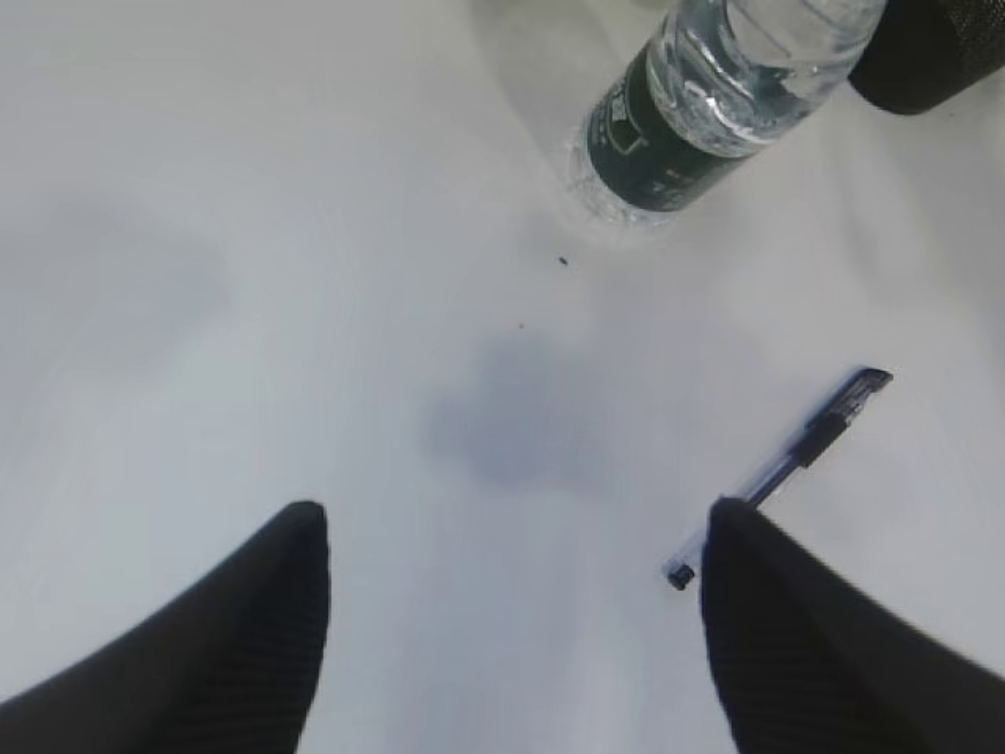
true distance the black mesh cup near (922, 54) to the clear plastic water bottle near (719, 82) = 19.1 centimeters
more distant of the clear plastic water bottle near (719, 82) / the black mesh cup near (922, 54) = the black mesh cup
